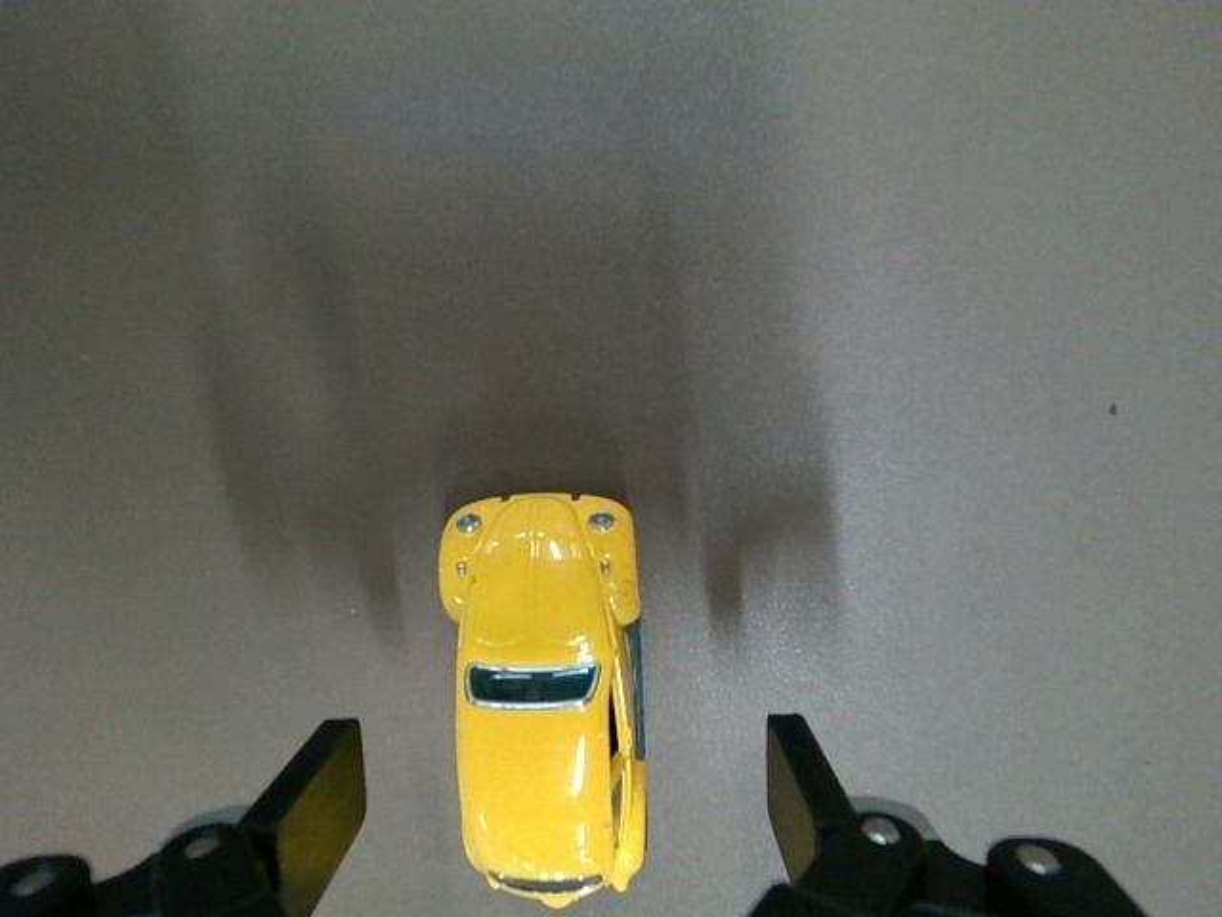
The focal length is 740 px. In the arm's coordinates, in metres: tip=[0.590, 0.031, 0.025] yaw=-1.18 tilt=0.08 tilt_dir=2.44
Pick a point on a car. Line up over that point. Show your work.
Car: at (547, 696)
Going straight down, the gripper lands at: (567, 730)
Gap right in the image ≈ -0.002 m
Gap up in the image ≈ 0.013 m
Image right, in the arm's axes = (cos(yaw), sin(yaw)) = (cos(-1.18), sin(-1.18)) = (0.381, -0.925)
Image up, in the arm's axes = (-sin(yaw), cos(yaw)) = (0.925, 0.381)
Move = gap right * image right + gap up * image up = -0.002 * (0.381, -0.925) + 0.013 * (0.925, 0.381) = (0.011, 0.007) m
New position = tip + move = (0.590, 0.031) + (0.011, 0.007) = (0.601, 0.038) m
Length of the move = sqrt(0.011^2 + 0.007^2) = 0.013 m
Lined up before the move (within 0.02 m)? 0.013 < 0.02, so yes
